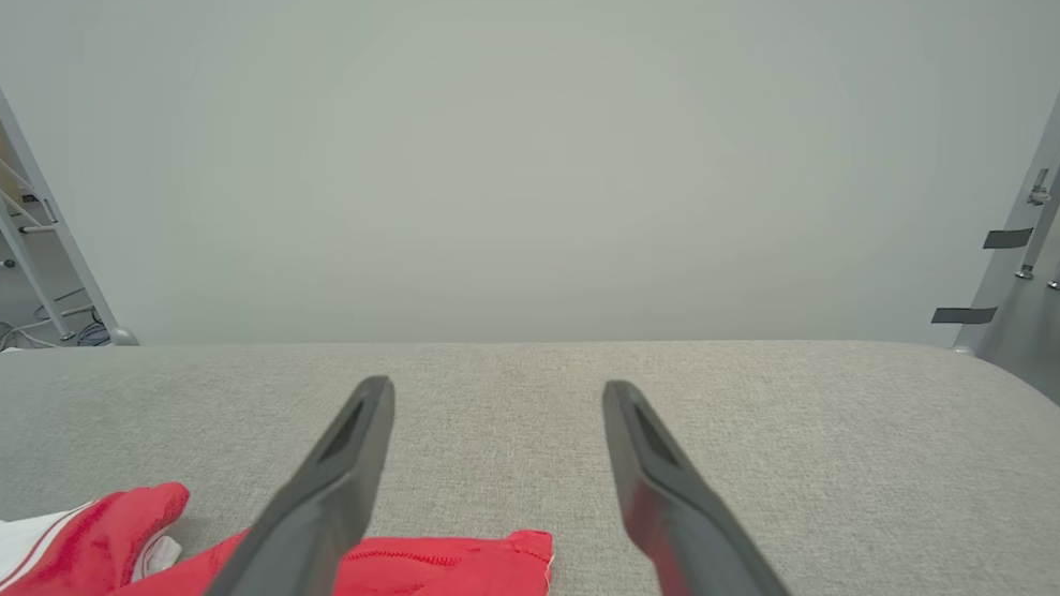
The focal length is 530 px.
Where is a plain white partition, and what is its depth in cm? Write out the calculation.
Position in the image: (490, 153)
Opposite edges: (33, 152), (1034, 152)
Apparent size = 1034 - 33 = 1001 px
Real size ≈ 117.1 cm
Distance = focal length · real size / apparent size = 530 · 117.1 / 1001 = 62.0 cm
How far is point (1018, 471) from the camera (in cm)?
30.0
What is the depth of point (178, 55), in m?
0.58
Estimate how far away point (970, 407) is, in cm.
35.3
